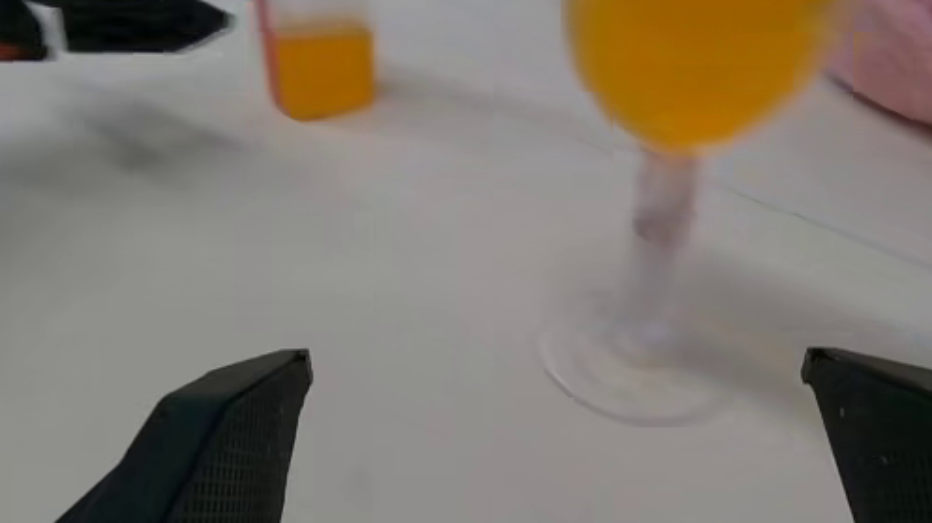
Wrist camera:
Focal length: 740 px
A card covers exactly one half of the image, right or left. Which half must it be if the drink is showing?
A. left
B. right
Answer: B
If the photo were flipped horizontally, which side would the drink be on, right or left?
A. right
B. left
Answer: A
